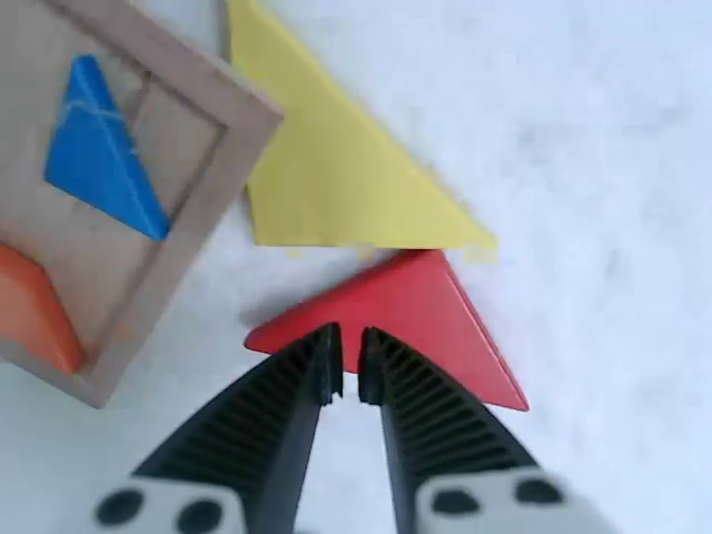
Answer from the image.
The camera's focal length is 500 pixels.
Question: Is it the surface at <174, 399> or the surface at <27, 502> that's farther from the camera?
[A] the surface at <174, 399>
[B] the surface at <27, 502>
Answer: [B]

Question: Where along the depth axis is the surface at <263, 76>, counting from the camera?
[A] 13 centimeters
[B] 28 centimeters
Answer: [A]

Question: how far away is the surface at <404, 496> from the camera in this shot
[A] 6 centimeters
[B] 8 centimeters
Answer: [B]

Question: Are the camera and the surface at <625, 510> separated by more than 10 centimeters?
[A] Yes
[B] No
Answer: [A]

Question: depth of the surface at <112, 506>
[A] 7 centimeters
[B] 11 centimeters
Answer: [A]

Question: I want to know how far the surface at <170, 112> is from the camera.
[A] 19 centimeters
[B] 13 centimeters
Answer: [B]

